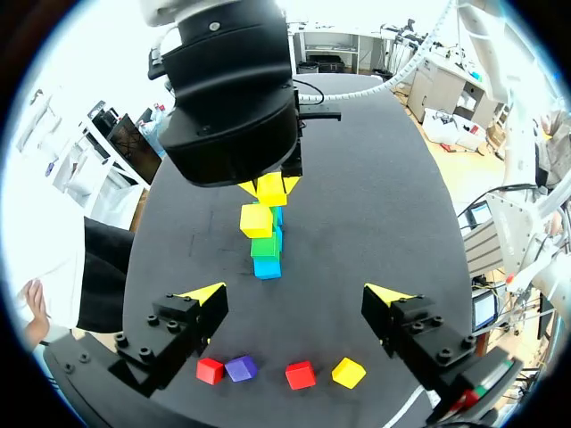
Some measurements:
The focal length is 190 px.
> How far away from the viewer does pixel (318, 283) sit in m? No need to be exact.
0.25 metres
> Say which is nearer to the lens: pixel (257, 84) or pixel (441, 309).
pixel (257, 84)
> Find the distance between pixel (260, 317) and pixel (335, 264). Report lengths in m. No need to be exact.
0.13 metres
